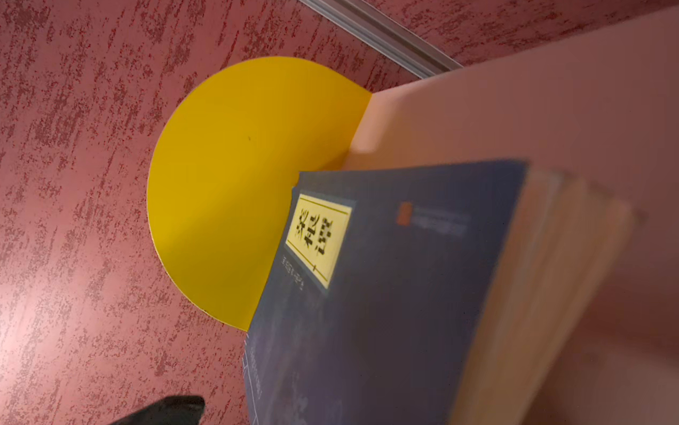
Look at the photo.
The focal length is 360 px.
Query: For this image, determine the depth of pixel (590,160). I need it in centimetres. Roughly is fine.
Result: 13cm
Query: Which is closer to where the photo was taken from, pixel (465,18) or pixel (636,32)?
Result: Pixel (636,32)
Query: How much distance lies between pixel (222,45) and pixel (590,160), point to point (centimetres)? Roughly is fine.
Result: 53cm
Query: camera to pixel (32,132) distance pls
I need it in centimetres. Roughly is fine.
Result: 45cm
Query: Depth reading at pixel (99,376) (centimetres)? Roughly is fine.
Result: 52cm
